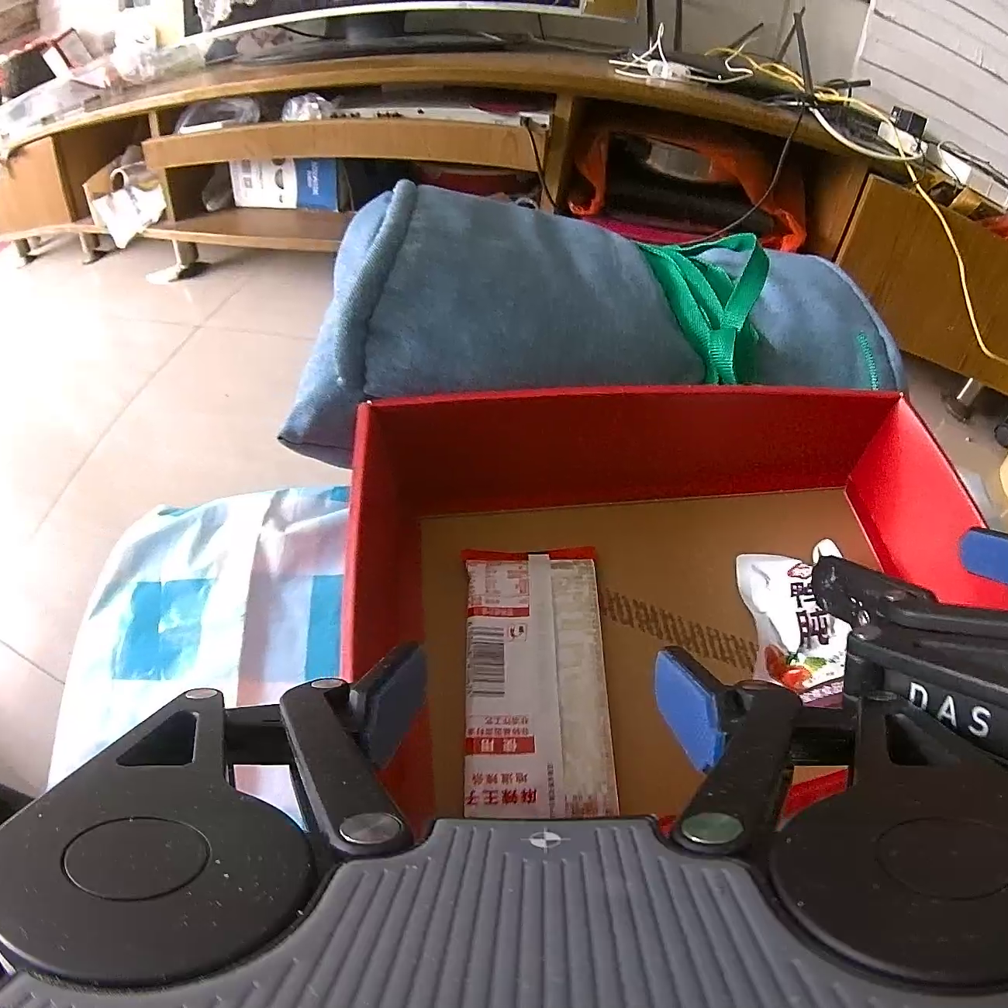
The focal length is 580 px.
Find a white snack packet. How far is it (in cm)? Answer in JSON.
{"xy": [539, 757], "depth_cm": 20.4}
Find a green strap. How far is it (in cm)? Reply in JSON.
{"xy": [711, 309], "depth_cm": 31.1}
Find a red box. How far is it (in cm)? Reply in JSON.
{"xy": [431, 457], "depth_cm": 25.4}
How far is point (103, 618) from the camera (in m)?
0.229
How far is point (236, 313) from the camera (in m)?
0.807
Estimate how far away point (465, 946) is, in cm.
4.3
